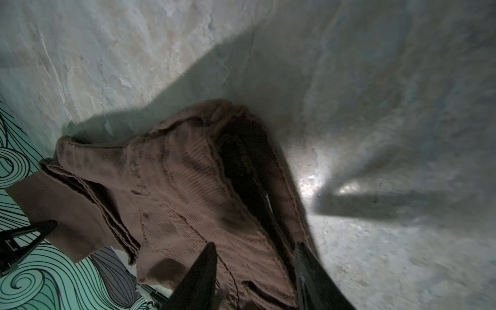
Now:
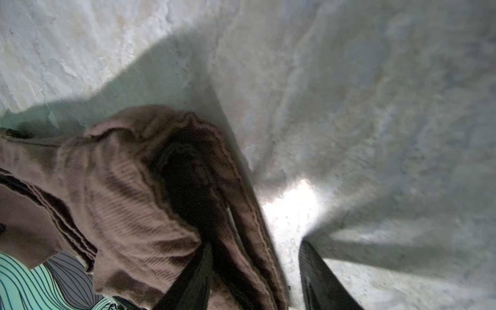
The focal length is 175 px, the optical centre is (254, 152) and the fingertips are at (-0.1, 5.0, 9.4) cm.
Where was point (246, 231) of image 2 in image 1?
[285, 219]
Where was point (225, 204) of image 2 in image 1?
[264, 192]
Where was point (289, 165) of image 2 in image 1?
[320, 143]
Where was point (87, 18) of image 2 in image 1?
[143, 37]
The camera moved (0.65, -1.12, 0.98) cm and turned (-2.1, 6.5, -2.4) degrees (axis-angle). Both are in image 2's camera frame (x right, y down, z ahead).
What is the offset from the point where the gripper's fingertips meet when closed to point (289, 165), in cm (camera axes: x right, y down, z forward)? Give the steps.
In image 1: (320, 143)
Lens distortion: small, but non-square pixels can throw off triangulation
Depth ~ 7.7 cm
Right of the camera = (x - centre x) * depth / focal length = (289 - 254) * 7.7 / 175 = 1.5 cm
Down from the camera = (y - centre y) * depth / focal length = (165 - 152) * 7.7 / 175 = 0.6 cm
Offset = (right, down, depth) - fingertips = (1.5, 0.6, 7.7) - (-0.1, 5.0, 9.4) = (1.6, -4.4, -1.7) cm
Would the fingertips close on that exact spot? no
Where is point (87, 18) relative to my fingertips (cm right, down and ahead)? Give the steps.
In image 1: (143, 37)
Lens distortion: small
Corrected for the turn = (143, 37) rotated by (2.1, -6.5, 2.4) degrees = (115, 12)
Disparity in x = 115 - 87 = 28 px
Pixels from centre = 115 - 254 = -139 px
Depth = (focal length * move right - pixels from centre * move ahead) / disparity = (175 * 0.65 - (-139) * 0.98) / 28 = (113.75 - (-136.22)) / 28 = 249.97 / 28 = 8.9 cm
Right of the camera ~ -8.6 cm
Down from the camera ~ -6.4 cm
Offset = (right, down, depth) - fingertips = (-8.6, -6.4, 8.9) - (-0.1, 5.0, 9.4) = (-8.5, -11.4, -0.5) cm
Would the fingertips close on that exact spot? no
